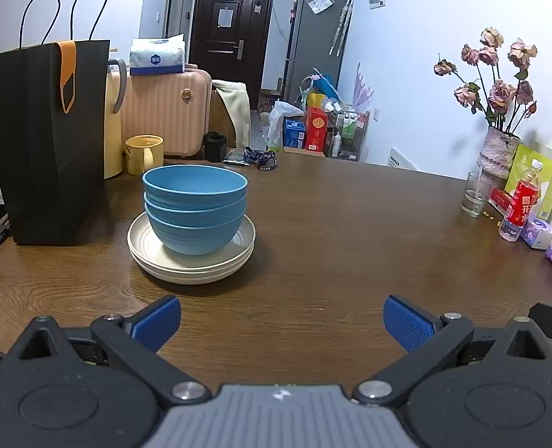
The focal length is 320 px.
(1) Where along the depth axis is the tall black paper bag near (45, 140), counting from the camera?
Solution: 0.383 meters from the camera.
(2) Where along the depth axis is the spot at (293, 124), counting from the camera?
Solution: 2.419 meters from the camera.
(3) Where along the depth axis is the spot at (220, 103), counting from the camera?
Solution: 1.051 meters from the camera.
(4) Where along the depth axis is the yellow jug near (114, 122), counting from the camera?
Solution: 0.666 meters from the camera.
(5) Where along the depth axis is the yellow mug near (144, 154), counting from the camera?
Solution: 0.694 meters from the camera.
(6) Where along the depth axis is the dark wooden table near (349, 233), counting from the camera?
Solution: 0.634 meters from the camera.
